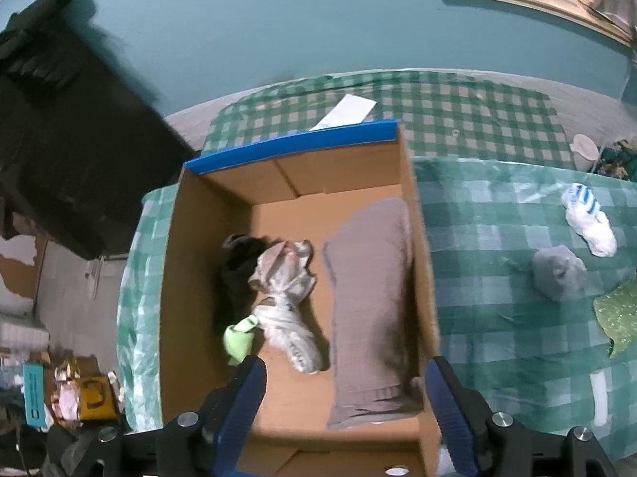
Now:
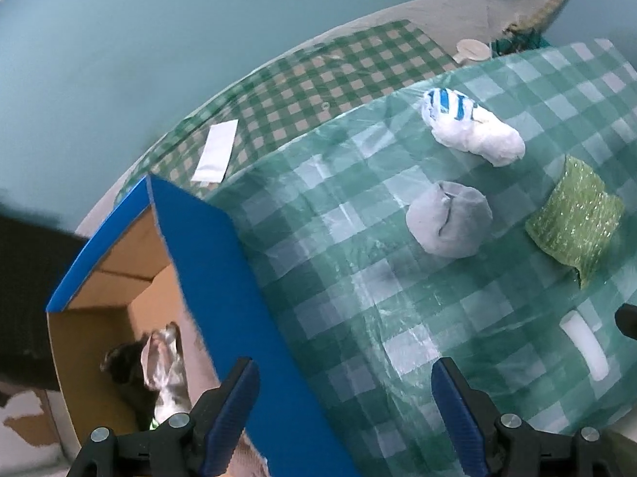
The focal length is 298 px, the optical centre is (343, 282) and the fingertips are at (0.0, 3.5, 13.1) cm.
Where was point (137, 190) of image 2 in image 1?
[381, 125]
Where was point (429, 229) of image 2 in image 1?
[550, 272]
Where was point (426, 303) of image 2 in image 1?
[521, 319]
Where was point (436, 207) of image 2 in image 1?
[561, 260]
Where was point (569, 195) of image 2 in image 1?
[625, 295]
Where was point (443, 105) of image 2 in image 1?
[583, 198]
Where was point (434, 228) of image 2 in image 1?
[554, 272]
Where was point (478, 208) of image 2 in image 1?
[580, 273]
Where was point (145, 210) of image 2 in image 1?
[373, 143]
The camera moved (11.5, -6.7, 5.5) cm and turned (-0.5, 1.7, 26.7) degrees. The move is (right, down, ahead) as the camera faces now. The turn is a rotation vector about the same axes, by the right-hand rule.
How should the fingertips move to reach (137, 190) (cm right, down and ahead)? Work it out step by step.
Match in image 1: (381, 125)
Lens distortion: too large to triangulate
Depth by eye ≈ 17.6 cm
Right of the camera ≈ -15.4 cm
Down from the camera ≈ -6.9 cm
From the fingertips = (right, down, depth) - fingertips = (-15.4, -6.9, 17.6) - (0.0, 3.5, 13.1) = (-15.4, -10.4, 4.5) cm
Is that point where the fingertips would close? no
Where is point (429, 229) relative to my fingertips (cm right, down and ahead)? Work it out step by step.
Match in image 1: (550, 272)
Lens distortion: too large to triangulate
Depth by eye ≈ 19.3 cm
Right of the camera ≈ 5.8 cm
Down from the camera ≈ -3.6 cm
From the fingertips = (right, down, depth) - fingertips = (5.8, -3.6, 19.3) - (0.0, 3.5, 13.1) = (5.8, -7.1, 6.2) cm
Is that point where the fingertips would close? no
